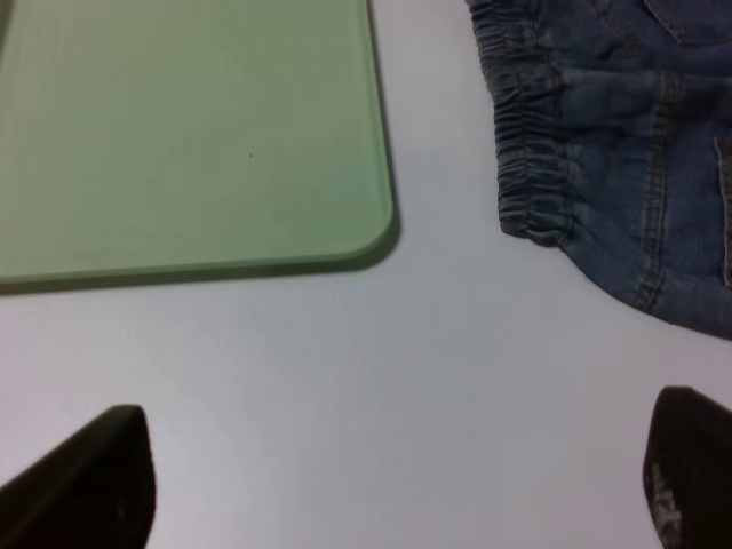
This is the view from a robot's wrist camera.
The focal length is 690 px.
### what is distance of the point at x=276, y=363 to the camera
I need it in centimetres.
32.4cm

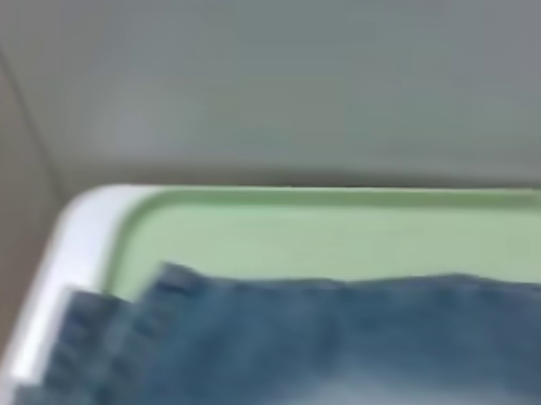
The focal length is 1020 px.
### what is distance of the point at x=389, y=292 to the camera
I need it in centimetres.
51.2cm

